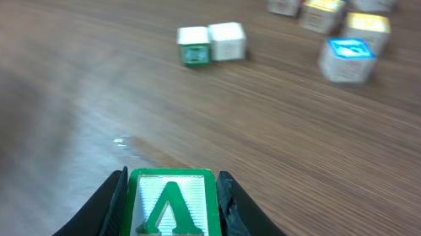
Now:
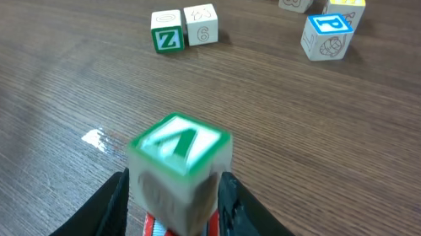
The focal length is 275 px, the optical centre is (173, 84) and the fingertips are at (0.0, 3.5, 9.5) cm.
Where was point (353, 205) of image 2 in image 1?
[365, 222]
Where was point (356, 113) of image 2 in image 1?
[372, 135]
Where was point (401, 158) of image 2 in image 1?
[411, 181]
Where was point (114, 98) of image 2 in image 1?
[144, 107]
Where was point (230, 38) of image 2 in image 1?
[253, 55]
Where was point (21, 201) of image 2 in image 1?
[61, 196]
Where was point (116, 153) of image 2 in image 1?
[147, 159]
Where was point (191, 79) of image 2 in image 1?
[215, 93]
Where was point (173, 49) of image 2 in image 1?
[199, 63]
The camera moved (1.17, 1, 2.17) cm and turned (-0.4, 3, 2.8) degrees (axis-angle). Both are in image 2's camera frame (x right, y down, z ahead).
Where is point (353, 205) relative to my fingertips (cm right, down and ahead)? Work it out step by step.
Match in image 1: (365, 222)
Lens distortion: small
Corrected for the turn = (365, 222) rotated by (0.4, -3, -2.8) degrees = (350, 206)
Parallax in x = 350 - 353 = -3 px, too small to triangulate
Estimated depth ~ 16.1 cm
Right of the camera ~ 10.7 cm
Down from the camera ~ 7.2 cm
From the fingertips = (right, down, depth) - fingertips = (10.7, 7.2, 16.1) - (0.0, 3.5, 9.5) = (10.7, 3.7, 6.6) cm
Would closing now pinch that exact spot? no
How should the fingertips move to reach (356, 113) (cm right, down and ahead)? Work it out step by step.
Match in image 1: (372, 135)
Lens distortion: small
Corrected for the turn = (372, 135) rotated by (0.4, -3, -2.8) degrees = (353, 122)
Parallax in y = 122 - 113 = 9 px, too small to triangulate
Estimated depth ~ 20.6 cm
Right of the camera ~ 13.9 cm
Down from the camera ~ 2.2 cm
From the fingertips = (right, down, depth) - fingertips = (13.9, 2.2, 20.6) - (0.0, 3.5, 9.5) = (13.9, -1.3, 11.1) cm
Would closing now pinch that exact spot? no
